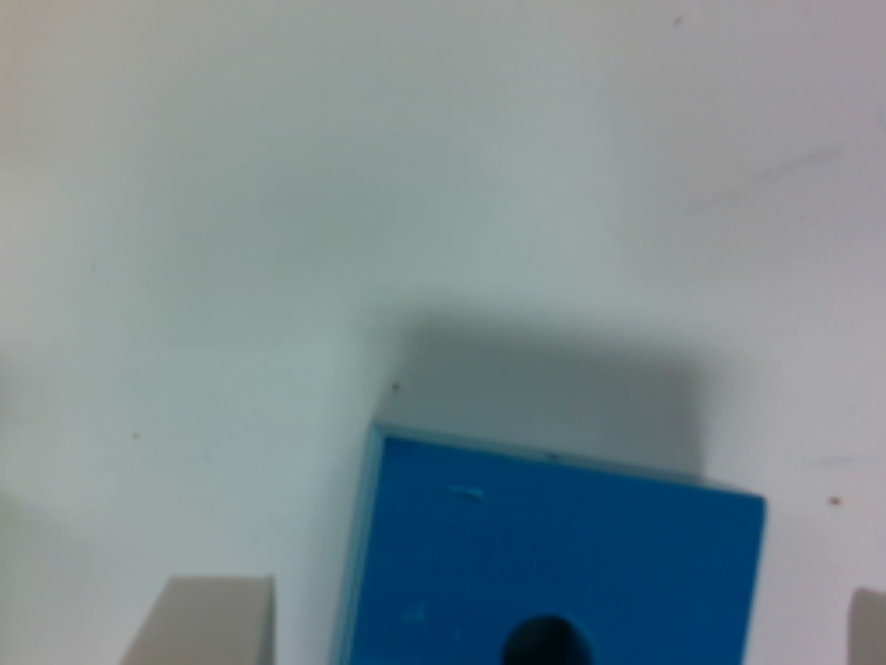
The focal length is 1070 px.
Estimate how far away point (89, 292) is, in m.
0.215
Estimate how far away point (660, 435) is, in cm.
22.2
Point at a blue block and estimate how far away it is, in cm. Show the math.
Location: (544, 603)
Edge pixels: (353, 591), (741, 648)
Apparent span = √((741 − 353)² + (648 − 591)²) = 392 px
True span ≈ 7.0 cm
Depth = focal length × true span / apparent span = 1070 × 7.0 / 392 = 19.1 cm
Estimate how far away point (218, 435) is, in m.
0.217
